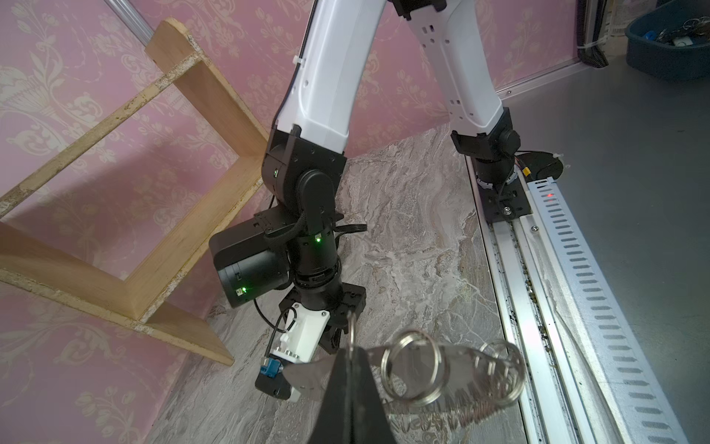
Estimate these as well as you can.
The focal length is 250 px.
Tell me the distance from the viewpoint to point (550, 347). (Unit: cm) It's about 31.6 centimeters away.
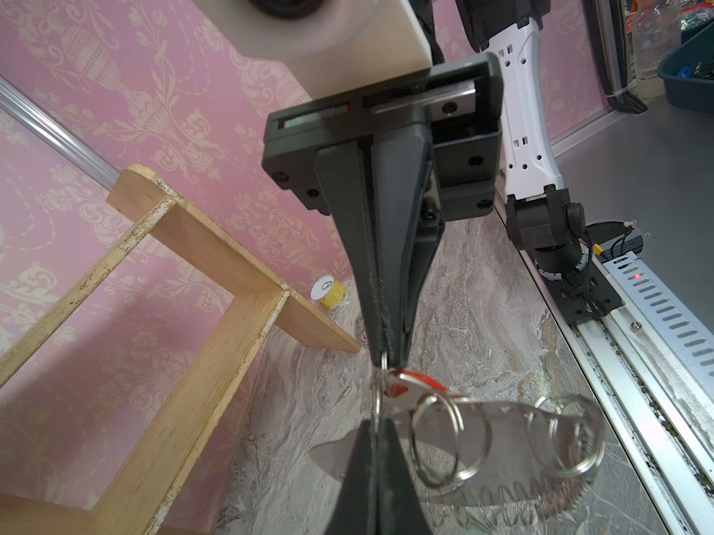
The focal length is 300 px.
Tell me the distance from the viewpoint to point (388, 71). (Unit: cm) It's about 11.3 centimeters away.
